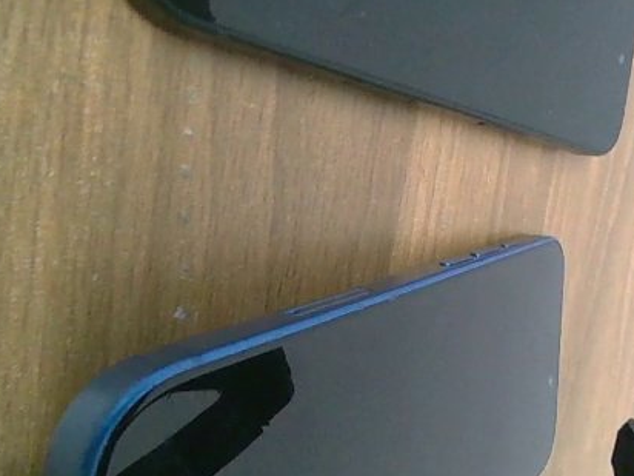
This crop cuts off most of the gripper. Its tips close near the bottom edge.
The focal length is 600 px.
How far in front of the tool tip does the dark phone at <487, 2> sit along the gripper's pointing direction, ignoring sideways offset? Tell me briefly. 0.064m more.
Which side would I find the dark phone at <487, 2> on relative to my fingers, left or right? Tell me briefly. Confirmed: right.
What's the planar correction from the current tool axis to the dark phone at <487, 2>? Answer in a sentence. It's 0.020m to the right and 0.064m up.
